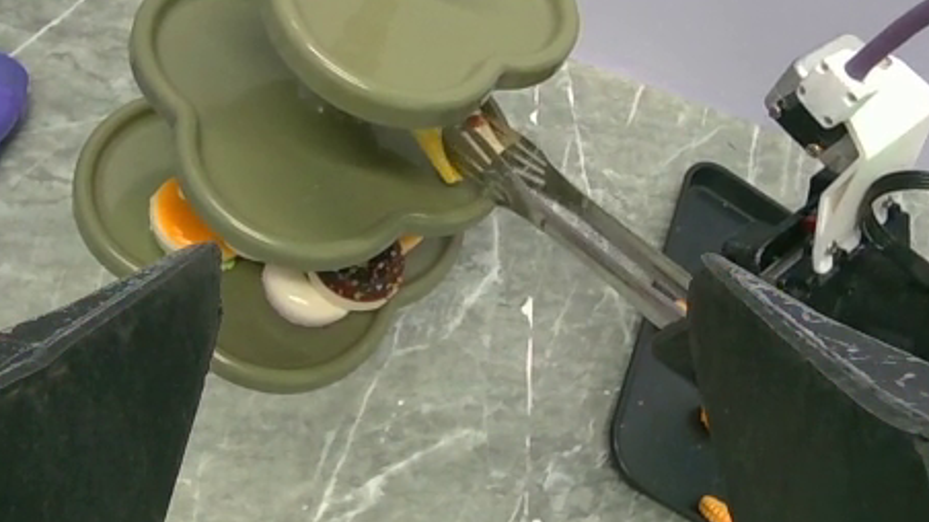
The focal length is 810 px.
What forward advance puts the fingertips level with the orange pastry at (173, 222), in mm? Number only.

224

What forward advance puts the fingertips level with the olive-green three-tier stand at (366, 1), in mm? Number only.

233

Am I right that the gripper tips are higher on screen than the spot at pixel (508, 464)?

yes

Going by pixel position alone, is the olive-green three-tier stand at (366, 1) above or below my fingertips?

above

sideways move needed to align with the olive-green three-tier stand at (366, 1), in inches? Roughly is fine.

left 2

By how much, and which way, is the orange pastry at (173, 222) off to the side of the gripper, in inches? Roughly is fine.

left 8

